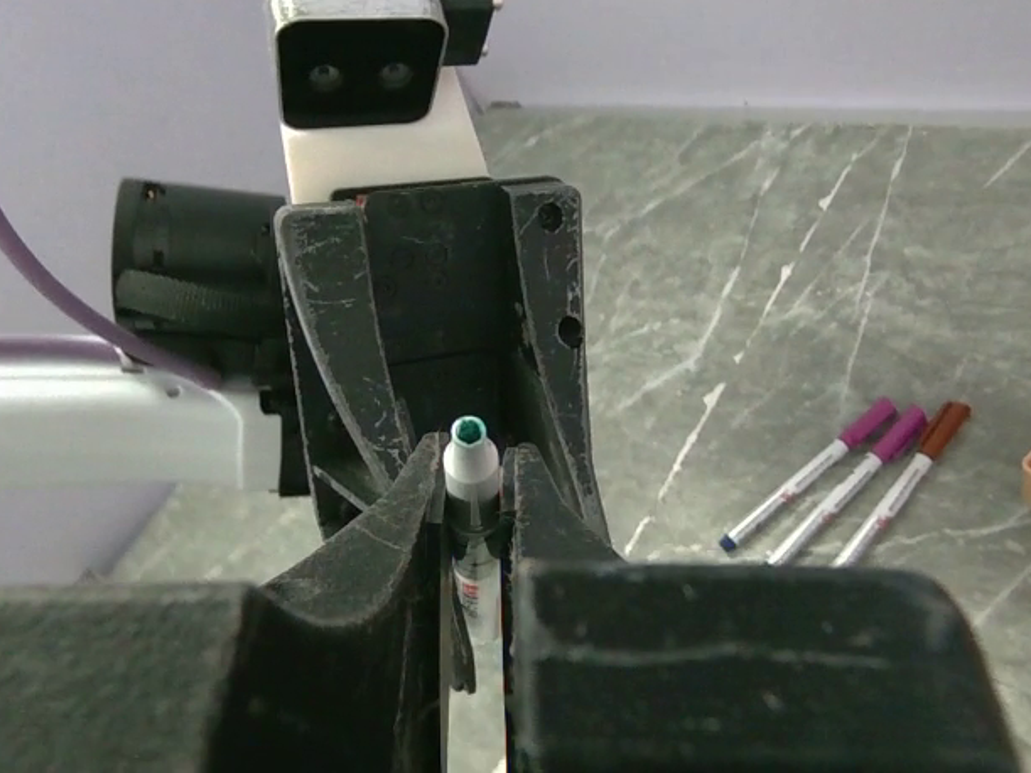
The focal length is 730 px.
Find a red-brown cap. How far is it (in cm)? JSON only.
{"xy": [954, 414], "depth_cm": 43.2}
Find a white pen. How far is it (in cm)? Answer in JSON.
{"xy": [890, 448], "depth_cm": 44.0}
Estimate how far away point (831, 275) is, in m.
0.543
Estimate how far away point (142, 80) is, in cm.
68.9
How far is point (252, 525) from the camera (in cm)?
70.4
